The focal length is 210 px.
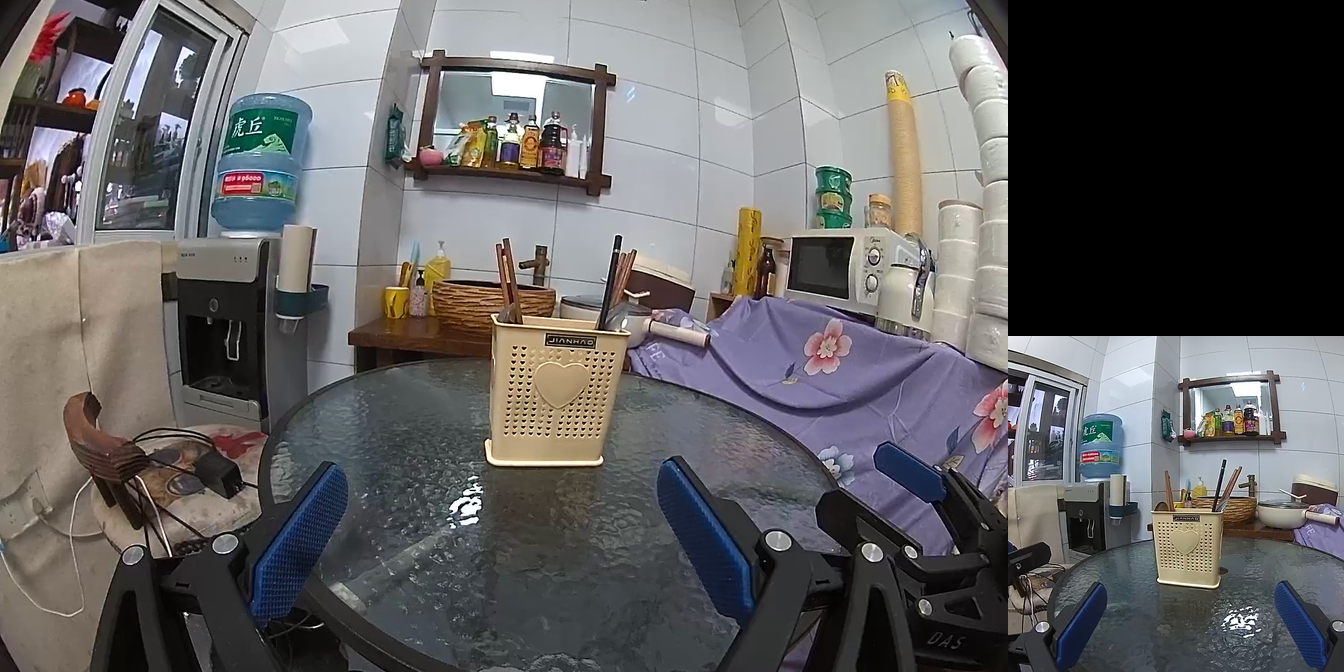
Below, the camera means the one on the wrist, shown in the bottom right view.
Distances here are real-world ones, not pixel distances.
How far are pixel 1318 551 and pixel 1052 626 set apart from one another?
73.8 cm

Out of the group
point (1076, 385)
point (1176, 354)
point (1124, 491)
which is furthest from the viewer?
point (1176, 354)

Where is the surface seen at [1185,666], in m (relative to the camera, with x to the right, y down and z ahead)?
(0.007, 0.188, 0.187)

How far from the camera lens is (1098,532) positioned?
3.537 ft

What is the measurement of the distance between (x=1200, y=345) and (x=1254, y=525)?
157.5cm

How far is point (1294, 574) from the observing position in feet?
1.384

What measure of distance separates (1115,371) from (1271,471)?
137.2 centimetres

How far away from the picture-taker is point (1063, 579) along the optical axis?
42.4 cm

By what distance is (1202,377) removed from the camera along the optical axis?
145.8cm

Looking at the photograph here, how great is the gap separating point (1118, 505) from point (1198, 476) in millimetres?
647

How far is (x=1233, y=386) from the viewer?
1.365 metres

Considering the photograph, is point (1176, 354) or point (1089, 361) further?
point (1176, 354)

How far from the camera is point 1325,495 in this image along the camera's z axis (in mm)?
960

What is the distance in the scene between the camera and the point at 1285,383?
3.921ft

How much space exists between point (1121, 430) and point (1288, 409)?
3.781ft

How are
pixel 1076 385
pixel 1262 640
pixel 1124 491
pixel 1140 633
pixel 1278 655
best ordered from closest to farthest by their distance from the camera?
pixel 1278 655 → pixel 1262 640 → pixel 1140 633 → pixel 1124 491 → pixel 1076 385

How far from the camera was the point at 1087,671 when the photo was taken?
0.165 meters

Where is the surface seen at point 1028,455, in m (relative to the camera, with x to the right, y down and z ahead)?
(-0.880, -0.305, 0.989)

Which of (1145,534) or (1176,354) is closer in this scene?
(1145,534)

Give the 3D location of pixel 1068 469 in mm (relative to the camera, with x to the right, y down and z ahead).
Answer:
(-721, -240, 1245)

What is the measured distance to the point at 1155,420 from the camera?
4.073 ft

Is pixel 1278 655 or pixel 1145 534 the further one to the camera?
pixel 1145 534

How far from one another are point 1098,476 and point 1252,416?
1.041 m
